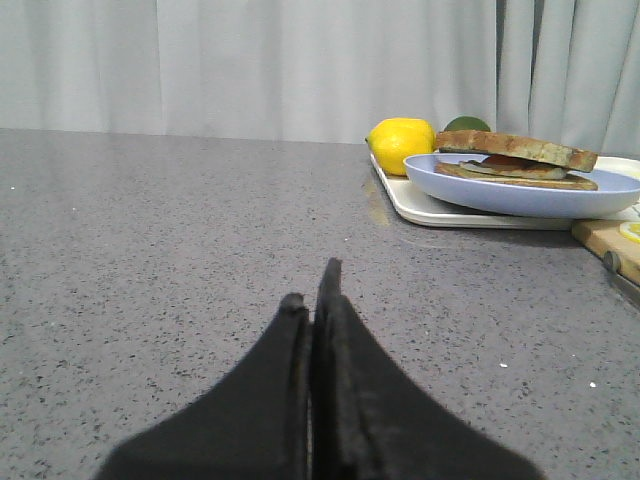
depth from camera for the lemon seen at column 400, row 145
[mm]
approx. 575 millimeters
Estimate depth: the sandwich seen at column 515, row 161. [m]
approx. 0.492 meters
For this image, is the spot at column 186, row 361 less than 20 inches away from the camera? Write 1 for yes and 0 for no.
1
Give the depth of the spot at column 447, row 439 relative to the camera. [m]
approx. 0.061 meters
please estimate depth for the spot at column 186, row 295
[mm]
approx. 321 millimeters
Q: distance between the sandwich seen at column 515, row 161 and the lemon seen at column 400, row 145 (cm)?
approx. 13.4 centimeters
